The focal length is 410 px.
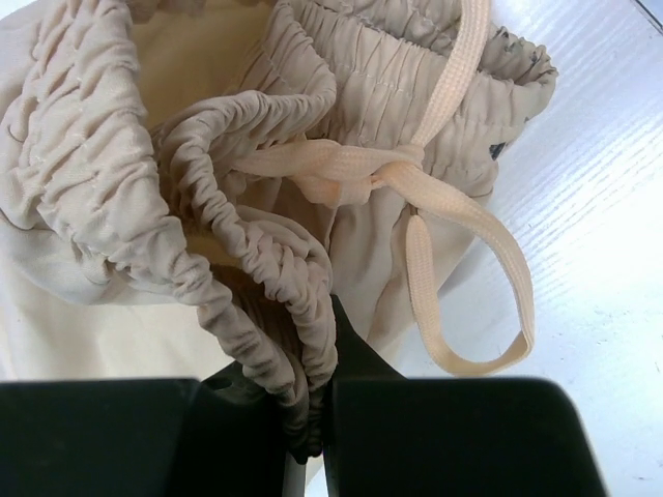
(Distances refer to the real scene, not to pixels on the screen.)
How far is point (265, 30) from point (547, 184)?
0.120 metres

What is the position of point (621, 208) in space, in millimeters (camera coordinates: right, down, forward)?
(109, -16, 154)

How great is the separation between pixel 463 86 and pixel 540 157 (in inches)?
1.87

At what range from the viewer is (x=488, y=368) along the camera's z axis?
0.178 meters

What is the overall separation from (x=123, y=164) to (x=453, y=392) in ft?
0.233

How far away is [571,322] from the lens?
0.580ft

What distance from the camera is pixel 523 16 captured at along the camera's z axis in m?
0.139

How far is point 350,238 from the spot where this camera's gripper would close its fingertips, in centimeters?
2.9

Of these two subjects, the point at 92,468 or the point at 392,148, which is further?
the point at 392,148

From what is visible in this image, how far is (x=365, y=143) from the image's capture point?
0.480 ft

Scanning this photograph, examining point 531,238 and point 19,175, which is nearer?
point 19,175

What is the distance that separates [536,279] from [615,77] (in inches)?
3.16

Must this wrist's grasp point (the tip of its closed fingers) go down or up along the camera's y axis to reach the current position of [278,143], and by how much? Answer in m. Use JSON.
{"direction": "up", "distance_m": 0.052}

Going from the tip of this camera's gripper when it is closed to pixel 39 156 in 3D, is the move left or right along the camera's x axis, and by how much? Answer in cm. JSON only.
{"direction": "left", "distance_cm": 5.5}

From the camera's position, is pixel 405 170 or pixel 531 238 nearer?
pixel 405 170

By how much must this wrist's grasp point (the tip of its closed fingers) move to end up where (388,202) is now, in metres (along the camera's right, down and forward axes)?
(0.026, -0.038, 0.004)

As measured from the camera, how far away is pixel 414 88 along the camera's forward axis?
138 millimetres

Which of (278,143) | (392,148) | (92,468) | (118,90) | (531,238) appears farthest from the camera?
(531,238)

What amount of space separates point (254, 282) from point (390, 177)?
66 millimetres

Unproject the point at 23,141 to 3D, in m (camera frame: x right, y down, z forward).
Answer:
(-0.065, -0.023, 0.085)

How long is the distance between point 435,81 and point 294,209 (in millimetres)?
66

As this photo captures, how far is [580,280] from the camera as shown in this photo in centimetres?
16.9

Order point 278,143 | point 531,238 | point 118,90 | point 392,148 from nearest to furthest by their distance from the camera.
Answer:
point 118,90
point 278,143
point 392,148
point 531,238

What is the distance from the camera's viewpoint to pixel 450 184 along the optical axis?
0.491 ft

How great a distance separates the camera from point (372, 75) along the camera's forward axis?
0.139 m

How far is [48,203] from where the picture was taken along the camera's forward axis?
82 millimetres

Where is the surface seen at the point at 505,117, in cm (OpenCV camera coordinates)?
(5.8, -4.5, 13.7)
